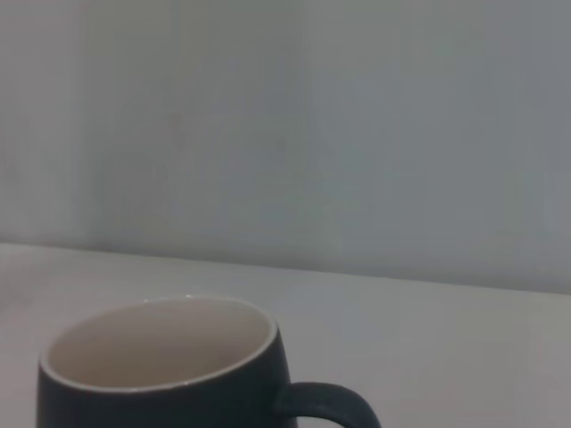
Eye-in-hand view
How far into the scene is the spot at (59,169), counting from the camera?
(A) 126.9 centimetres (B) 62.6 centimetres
(B) 62.6 centimetres
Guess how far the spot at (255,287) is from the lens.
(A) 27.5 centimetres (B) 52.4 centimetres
(B) 52.4 centimetres
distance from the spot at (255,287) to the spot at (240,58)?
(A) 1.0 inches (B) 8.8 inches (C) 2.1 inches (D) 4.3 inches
(B) 8.8 inches
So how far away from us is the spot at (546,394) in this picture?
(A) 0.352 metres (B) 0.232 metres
(A) 0.352 metres
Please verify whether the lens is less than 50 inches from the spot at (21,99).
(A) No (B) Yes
(B) Yes
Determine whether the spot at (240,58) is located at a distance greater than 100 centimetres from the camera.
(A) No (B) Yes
(A) No
